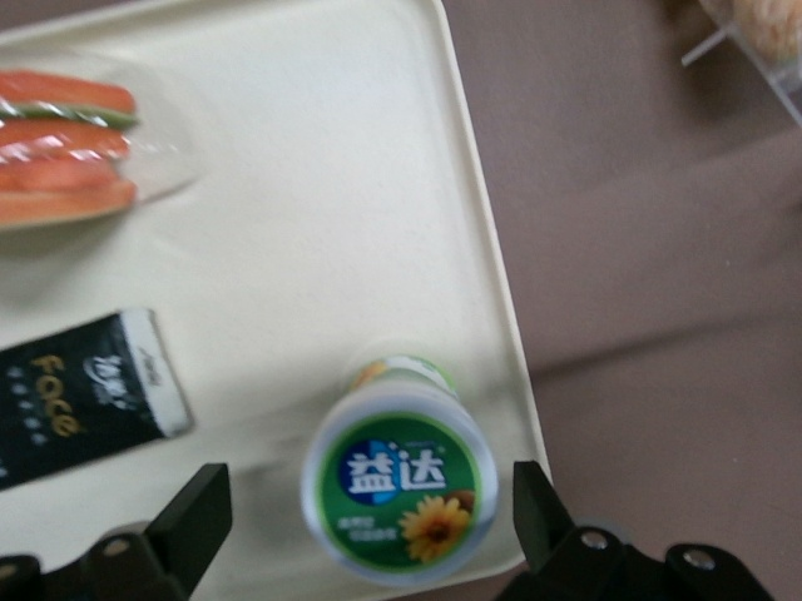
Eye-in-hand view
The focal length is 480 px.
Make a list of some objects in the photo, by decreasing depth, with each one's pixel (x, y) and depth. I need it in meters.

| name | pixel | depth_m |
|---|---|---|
| white tray | [338, 217] | 0.209 |
| black face cream tube | [105, 386] | 0.187 |
| packaged sandwich | [83, 137] | 0.183 |

